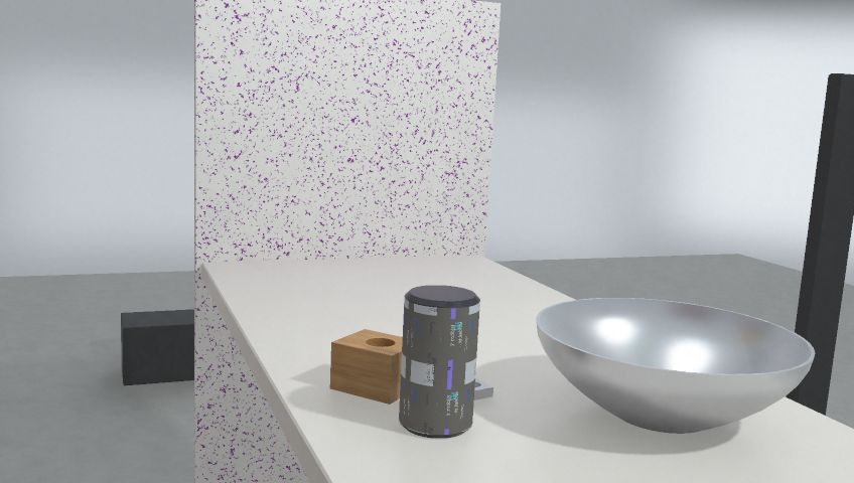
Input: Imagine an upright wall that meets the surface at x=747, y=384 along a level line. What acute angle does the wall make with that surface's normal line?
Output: approx. 77 degrees
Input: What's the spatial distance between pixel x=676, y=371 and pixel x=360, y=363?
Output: approx. 30 centimetres
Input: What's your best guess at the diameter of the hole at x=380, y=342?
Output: approx. 3 centimetres
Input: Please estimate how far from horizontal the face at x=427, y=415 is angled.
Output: approx. 90 degrees
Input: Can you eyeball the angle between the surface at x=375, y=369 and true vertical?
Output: approx. 0 degrees
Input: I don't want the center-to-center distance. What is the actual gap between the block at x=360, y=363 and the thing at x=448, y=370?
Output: approx. 3 centimetres
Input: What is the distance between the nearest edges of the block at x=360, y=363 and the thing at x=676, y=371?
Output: approx. 11 centimetres
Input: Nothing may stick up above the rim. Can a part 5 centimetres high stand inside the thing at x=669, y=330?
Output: yes
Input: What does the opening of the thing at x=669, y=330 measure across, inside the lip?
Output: approx. 24 centimetres
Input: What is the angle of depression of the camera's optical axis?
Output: approx. 10 degrees
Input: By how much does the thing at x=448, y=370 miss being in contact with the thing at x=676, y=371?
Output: approx. 6 centimetres
